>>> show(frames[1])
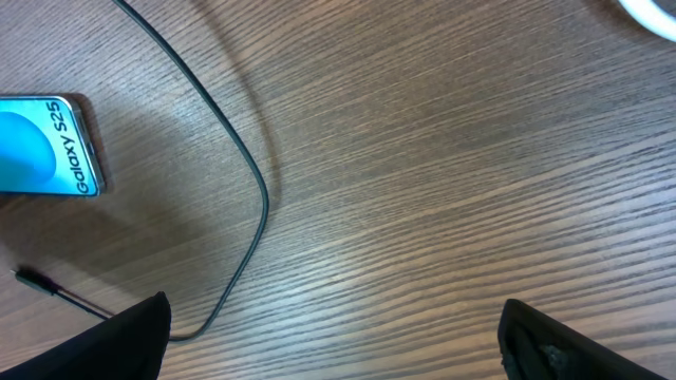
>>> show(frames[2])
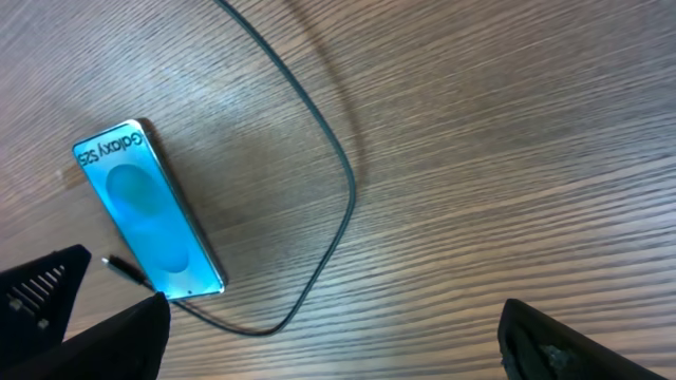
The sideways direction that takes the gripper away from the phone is right.
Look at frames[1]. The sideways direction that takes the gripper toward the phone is left.
